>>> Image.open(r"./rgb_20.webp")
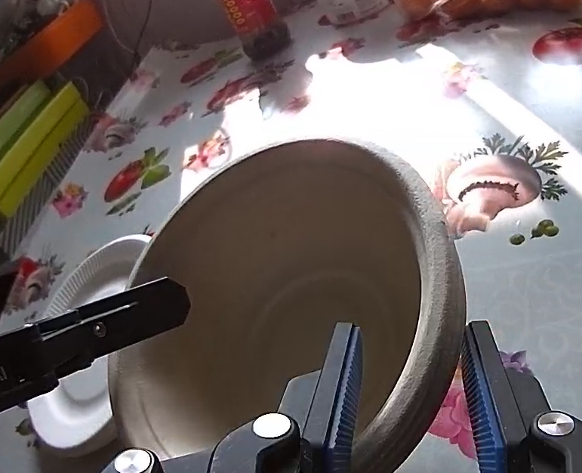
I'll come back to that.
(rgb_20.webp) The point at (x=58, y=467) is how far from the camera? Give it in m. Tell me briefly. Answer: The camera is 0.289 m from the point at (x=58, y=467).
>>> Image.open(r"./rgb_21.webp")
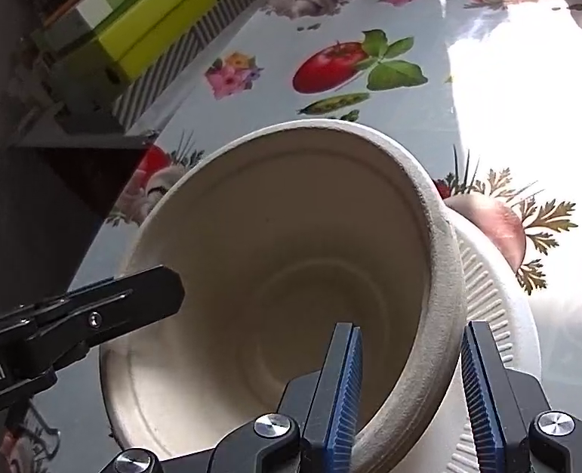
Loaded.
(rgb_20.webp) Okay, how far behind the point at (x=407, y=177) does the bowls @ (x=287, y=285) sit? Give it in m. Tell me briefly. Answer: Approximately 0.062 m.
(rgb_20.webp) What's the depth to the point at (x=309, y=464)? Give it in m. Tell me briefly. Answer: Around 0.075 m.
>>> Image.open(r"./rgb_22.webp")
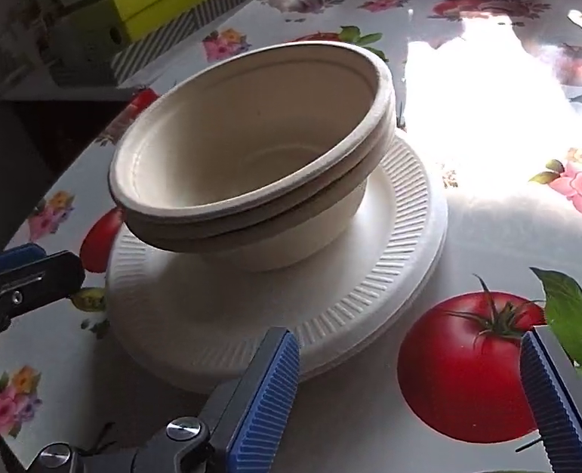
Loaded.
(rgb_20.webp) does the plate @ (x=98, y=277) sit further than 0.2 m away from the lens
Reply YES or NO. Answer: YES
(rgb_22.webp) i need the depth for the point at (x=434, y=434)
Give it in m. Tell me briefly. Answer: Maybe 0.152 m.
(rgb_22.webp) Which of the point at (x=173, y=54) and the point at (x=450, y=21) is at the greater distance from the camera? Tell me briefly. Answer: My answer is the point at (x=173, y=54).
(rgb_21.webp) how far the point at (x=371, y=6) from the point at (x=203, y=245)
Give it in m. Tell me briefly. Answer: Around 0.323 m.
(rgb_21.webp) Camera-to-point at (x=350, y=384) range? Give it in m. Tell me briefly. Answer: Its depth is about 0.098 m.
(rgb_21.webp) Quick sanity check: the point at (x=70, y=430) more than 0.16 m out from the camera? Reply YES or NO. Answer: YES
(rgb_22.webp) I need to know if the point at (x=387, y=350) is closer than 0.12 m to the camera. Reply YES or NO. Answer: NO
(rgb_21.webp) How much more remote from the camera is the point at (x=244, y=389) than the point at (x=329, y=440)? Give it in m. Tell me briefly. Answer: By about 0.103 m.
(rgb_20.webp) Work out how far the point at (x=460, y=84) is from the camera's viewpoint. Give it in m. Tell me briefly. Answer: Roughly 0.329 m from the viewpoint.
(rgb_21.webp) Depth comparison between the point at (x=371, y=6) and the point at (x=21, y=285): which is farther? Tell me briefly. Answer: The point at (x=21, y=285), by depth.
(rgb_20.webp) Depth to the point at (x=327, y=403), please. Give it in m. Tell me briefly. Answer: 0.089 m.
